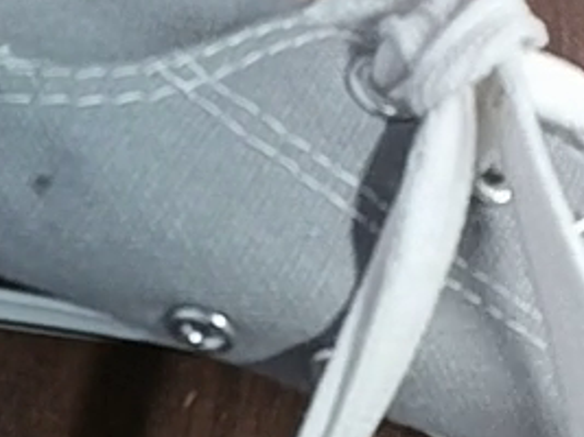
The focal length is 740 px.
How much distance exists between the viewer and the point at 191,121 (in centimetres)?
7.8

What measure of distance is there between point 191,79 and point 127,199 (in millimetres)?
15

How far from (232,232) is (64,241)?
0.061 ft

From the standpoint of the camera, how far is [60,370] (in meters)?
0.121

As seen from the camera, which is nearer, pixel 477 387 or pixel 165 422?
pixel 477 387

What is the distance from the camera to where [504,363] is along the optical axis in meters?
0.088

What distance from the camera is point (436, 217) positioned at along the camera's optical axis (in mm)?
80

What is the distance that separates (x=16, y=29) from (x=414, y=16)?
5.3cm

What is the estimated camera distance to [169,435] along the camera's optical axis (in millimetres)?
121

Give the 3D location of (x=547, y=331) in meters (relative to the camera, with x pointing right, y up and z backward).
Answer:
(0.031, -0.013, -0.085)

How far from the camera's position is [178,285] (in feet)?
0.263

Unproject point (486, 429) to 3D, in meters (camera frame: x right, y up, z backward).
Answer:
(0.026, -0.027, -0.093)

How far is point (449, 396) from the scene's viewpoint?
0.090 metres

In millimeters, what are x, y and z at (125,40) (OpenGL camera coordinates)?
(-23, 26, -103)

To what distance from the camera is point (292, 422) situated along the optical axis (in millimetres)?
126

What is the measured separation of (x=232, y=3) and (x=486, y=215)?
2.14 inches

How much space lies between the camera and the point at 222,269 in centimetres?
7.9

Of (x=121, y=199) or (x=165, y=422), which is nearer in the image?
(x=121, y=199)

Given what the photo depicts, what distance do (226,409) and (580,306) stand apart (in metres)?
0.066

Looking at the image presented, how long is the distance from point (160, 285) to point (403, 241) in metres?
0.027
